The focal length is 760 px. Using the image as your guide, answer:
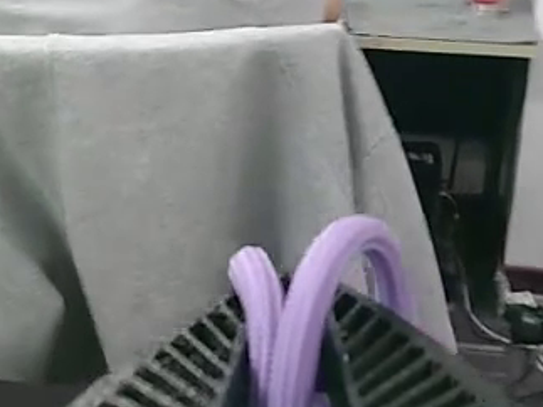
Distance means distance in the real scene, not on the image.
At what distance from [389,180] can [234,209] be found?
15.8 centimetres

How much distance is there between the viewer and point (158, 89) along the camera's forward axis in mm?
679

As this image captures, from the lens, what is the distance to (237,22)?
88.1 centimetres

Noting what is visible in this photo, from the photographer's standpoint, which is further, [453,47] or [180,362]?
[453,47]

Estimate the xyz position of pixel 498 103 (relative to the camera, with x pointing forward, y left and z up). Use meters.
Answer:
(1.833, -0.564, 0.248)

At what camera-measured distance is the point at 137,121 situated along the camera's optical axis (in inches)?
27.01

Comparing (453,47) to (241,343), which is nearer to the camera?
(241,343)

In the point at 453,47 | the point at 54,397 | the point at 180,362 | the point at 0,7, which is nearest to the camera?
the point at 180,362

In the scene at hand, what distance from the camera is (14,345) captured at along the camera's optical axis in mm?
761

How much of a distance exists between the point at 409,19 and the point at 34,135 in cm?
123.0

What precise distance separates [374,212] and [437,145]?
4.008ft

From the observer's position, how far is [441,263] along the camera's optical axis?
1.926 m

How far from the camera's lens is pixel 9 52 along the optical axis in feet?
2.209

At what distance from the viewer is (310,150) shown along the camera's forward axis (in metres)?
0.720

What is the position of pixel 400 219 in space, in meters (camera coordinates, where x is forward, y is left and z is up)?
(0.772, -0.133, -0.017)

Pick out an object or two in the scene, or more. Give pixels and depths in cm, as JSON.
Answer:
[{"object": "grey-draped chair", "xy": [96, 175], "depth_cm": 70.5}]

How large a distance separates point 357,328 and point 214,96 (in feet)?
1.913

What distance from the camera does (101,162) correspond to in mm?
700
